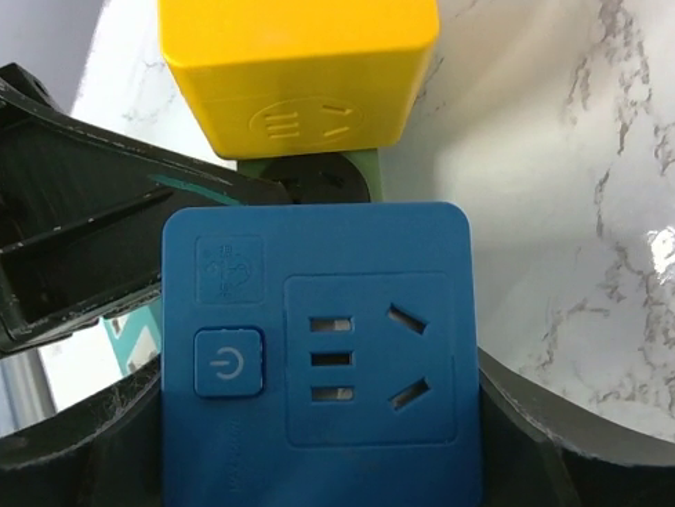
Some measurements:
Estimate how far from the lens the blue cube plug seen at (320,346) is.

9.8 centimeters

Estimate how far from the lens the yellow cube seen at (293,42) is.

11.9 centimeters

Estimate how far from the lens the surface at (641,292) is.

13.7 centimeters

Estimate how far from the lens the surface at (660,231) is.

13.5 centimeters

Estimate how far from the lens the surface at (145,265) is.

15.5 centimeters

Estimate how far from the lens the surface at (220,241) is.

10.2 centimeters

